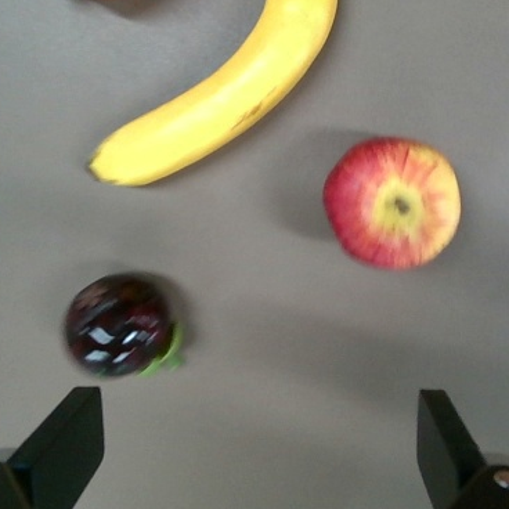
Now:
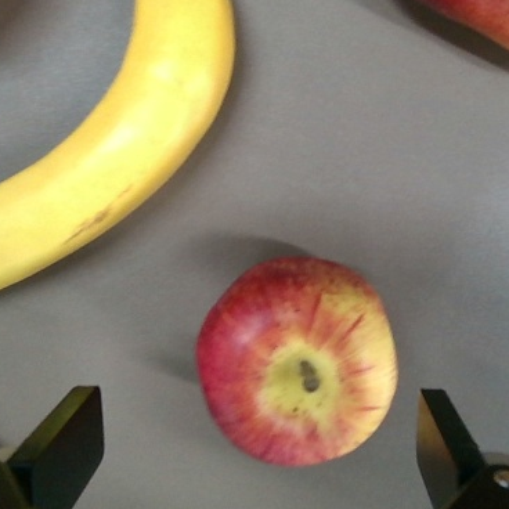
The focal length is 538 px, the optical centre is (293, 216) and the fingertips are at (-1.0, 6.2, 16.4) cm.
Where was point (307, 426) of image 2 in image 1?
[402, 238]
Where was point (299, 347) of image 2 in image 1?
[395, 184]
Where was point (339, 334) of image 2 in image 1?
[422, 175]
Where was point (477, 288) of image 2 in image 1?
out of view
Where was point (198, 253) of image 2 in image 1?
[313, 144]
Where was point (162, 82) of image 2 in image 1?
[294, 15]
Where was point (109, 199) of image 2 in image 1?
[261, 97]
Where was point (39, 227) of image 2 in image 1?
[216, 118]
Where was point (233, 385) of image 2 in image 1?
[352, 210]
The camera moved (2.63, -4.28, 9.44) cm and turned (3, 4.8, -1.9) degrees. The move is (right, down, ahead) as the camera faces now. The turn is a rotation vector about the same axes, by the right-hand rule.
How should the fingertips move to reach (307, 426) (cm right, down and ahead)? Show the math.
Same point in image 1: (402, 238)
Lens distortion: small
Without the rotation = (402, 238) rotated by (-3, -4.8, 1.9) degrees = (355, 269)
Disparity in y = 269 - 426 = -157 px
Pixels from centre = 269 - 216 = 53 px
Depth = (focal length × move down - pixels from centre × move ahead) / disparity = (538 × (-4.28) - 53 × 9.44) / (-157) = (-2302.64 - 500.32) / (-157) = -2802.96 / (-157) = 17.9 cm
Right of the camera = (x - centre x) × depth / focal length = (307 - 293) × 17.9 / 538 = 0.5 cm
Down from the camera = (y - centre y) × depth / focal length = (426 - 216) × 17.9 / 538 = 7.0 cm
Offset = (right, down, depth) - fingertips = (0.5, 7.0, 17.9) - (-1.0, 6.2, 16.4) = (1.5, 0.8, 1.5) cm
Between the fingers? maybe
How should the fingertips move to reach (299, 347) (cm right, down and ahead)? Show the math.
Same point in image 1: (395, 184)
Lens distortion: small
Without the rotation = (395, 184) rotated by (-3, -4.8, 1.9) degrees = (349, 215)
Disparity in y = 215 - 347 = -132 px
Pixels from centre = 215 - 216 = -1 px
Depth = (focal length × move down - pixels from centre × move ahead) / disparity = (538 × (-4.28) - (-1) × 9.44) / (-132) = (-2302.64 - (-9.44)) / (-132) = -2293.2 / (-132) = 17.4 cm
Right of the camera = (x - centre x) × depth / focal length = (299 - 293) × 17.4 / 538 = 0.2 cm
Down from the camera = (y - centre y) × depth / focal length = (347 - 216) × 17.4 / 538 = 4.2 cm
Offset = (right, down, depth) - fingertips = (0.2, 4.2, 17.4) - (-1.0, 6.2, 16.4) = (1.2, -2.0, 1.0) cm
Between the fingers? no
